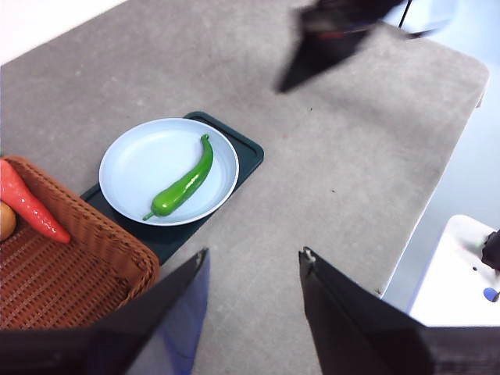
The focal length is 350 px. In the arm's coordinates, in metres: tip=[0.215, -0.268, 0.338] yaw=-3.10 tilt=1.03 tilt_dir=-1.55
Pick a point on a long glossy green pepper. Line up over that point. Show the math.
Long glossy green pepper: pixel (169, 199)
Where the gripper would land: below the image
Offset right in the image: about -0.112 m
Offset up in the image: about 0.237 m
Image right, in the arm's axes = (cos(yaw), sin(yaw)) = (cos(-3.10), sin(-3.10)) = (-0.999, -0.042)
Image up, in the arm's axes = (-sin(yaw), cos(yaw)) = (0.042, -0.999)
Move = offset right * image right + offset up * image up = -0.112 * (-0.999, -0.042) + 0.237 * (0.042, -0.999) = (0.122, -0.232) m
New position = tip + move = (0.215, -0.268) + (0.122, -0.232) = (0.337, -0.500) m
Distance to move = sqrt(0.122^2 + (-0.232)^2) = 0.262 m
Already lined up (within 0.02 m)? 0.262 >= 0.02, so no
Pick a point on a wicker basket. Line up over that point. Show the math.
Wicker basket: pixel (56, 285)
Where the gripper would land: below the image
Offset right in the image: about -0.231 m
Offset up in the image: about 0.116 m
Image right, in the arm's axes = (cos(yaw), sin(yaw)) = (cos(-3.10), sin(-3.10)) = (-0.999, -0.042)
Image up, in the arm's axes = (-sin(yaw), cos(yaw)) = (0.042, -0.999)
Move = offset right * image right + offset up * image up = -0.231 * (-0.999, -0.042) + 0.116 * (0.042, -0.999) = (0.236, -0.106) m
New position = tip + move = (0.215, -0.268) + (0.236, -0.106) = (0.451, -0.374) m
Distance to move = sqrt(0.236^2 + (-0.106)^2) = 0.259 m
Already lined up (within 0.02 m)? 0.259 >= 0.02, so no
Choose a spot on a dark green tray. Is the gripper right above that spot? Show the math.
Dark green tray: pixel (164, 240)
Where the gripper would land: below the image
Offset right in the image: about -0.114 m
Offset up in the image: about 0.184 m
Image right, in the arm's axes = (cos(yaw), sin(yaw)) = (cos(-3.10), sin(-3.10)) = (-0.999, -0.042)
Image up, in the arm's axes = (-sin(yaw), cos(yaw)) = (0.042, -0.999)
Move = offset right * image right + offset up * image up = -0.114 * (-0.999, -0.042) + 0.184 * (0.042, -0.999) = (0.122, -0.179) m
New position = tip + move = (0.215, -0.268) + (0.122, -0.179) = (0.337, -0.447) m
Distance to move = sqrt(0.122^2 + (-0.179)^2) = 0.217 m
Lined up (within 0.02 m)? 0.217 >= 0.02, so no
